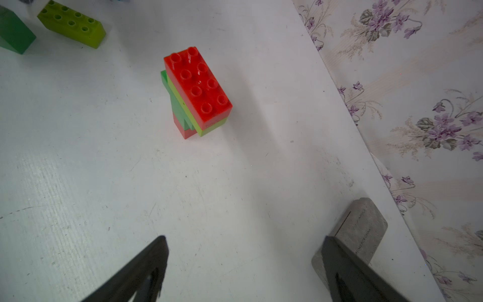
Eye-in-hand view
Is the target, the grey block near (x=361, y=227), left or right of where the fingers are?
Right
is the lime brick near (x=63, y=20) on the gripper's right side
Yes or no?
No
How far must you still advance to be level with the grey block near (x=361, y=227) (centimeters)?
15.0 cm
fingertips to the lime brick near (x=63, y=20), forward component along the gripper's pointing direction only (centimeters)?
21.9 cm
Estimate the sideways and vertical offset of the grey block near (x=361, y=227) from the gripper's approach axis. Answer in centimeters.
20.7 cm to the right, 16.0 cm down
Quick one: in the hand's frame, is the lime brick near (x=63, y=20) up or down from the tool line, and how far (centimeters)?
13.2 cm up
